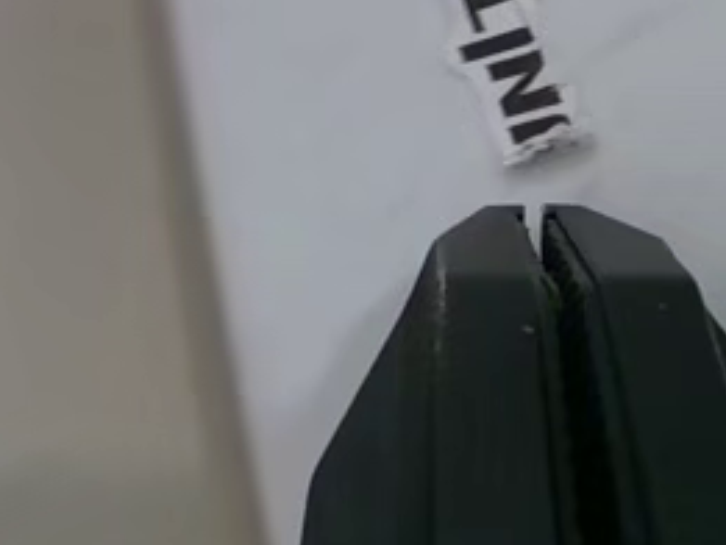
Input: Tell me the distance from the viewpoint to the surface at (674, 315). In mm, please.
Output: 72 mm
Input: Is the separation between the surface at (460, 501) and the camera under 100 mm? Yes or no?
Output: yes
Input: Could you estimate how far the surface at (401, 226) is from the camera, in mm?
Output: 114 mm
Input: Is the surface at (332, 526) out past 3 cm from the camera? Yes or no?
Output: yes
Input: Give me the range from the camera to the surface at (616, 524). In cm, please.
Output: 6.2 cm
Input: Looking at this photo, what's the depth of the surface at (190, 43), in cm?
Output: 14.2 cm
